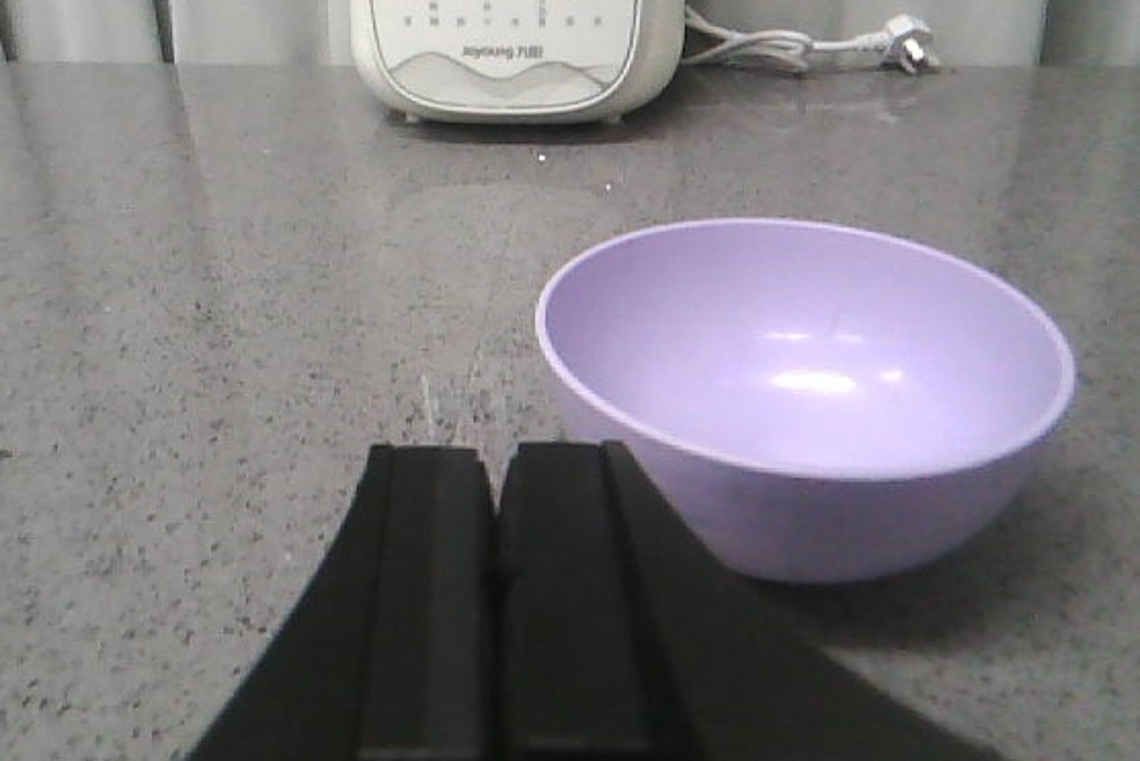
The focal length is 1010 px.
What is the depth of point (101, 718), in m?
0.233
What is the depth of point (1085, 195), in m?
0.496
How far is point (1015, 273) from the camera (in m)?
0.423
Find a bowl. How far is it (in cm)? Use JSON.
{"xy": [839, 394], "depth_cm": 31.5}
